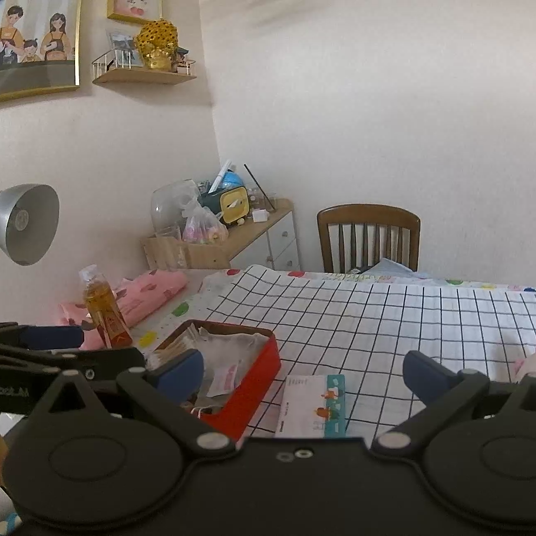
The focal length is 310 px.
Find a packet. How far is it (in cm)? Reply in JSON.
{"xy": [316, 404], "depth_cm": 37.4}
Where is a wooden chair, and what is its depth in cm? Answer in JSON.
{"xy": [367, 234], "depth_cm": 129.7}
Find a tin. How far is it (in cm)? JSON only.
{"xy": [266, 371], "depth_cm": 43.7}
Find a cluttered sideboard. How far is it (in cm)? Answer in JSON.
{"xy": [246, 234], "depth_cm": 106.9}
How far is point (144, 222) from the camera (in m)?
0.98
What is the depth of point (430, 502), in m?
0.04
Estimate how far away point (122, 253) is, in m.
0.89
